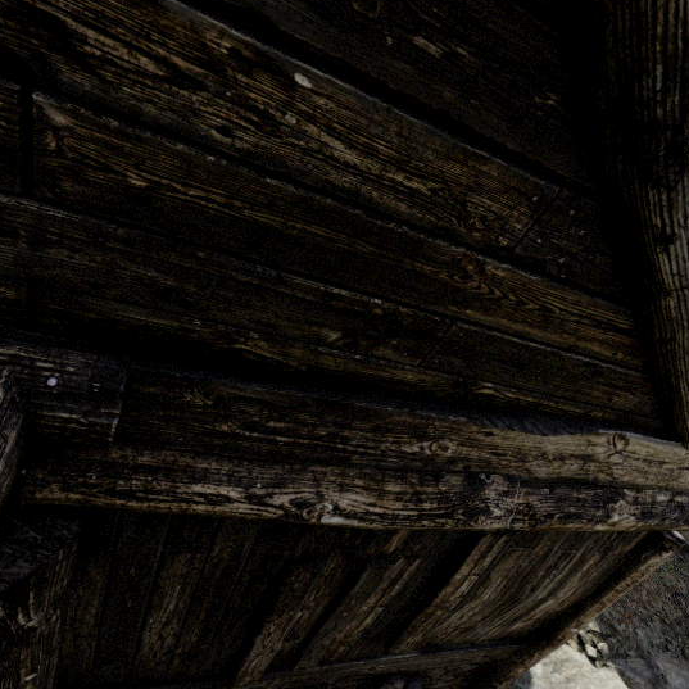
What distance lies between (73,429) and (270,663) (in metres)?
2.97

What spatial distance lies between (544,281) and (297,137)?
1104mm

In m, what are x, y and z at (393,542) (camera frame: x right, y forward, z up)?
(0.30, 2.62, -1.22)

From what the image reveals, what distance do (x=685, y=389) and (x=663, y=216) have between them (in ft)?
4.39

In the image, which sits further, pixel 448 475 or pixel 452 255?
pixel 448 475

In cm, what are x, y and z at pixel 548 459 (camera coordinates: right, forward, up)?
(117, 244, -66)

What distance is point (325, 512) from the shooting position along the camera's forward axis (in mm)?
2082

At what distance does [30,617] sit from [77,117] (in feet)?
6.89

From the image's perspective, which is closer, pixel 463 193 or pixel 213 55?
pixel 213 55

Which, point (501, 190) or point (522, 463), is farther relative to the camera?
point (522, 463)

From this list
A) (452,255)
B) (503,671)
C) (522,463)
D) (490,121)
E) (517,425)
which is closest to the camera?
(490,121)

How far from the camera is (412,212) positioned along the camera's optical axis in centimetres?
131

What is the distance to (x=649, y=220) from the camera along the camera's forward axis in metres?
1.39

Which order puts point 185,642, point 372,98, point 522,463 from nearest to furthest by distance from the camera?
point 372,98 < point 522,463 < point 185,642

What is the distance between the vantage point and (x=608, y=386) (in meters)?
2.27

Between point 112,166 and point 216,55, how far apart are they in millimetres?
398

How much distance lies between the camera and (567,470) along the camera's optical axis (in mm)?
2566

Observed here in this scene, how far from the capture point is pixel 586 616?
4207 millimetres

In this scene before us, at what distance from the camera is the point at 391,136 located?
113 cm

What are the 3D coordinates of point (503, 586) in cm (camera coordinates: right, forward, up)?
(126, 340, -192)

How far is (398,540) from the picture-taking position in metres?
2.62

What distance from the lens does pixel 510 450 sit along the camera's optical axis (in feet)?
7.56

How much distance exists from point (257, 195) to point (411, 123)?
1.56ft
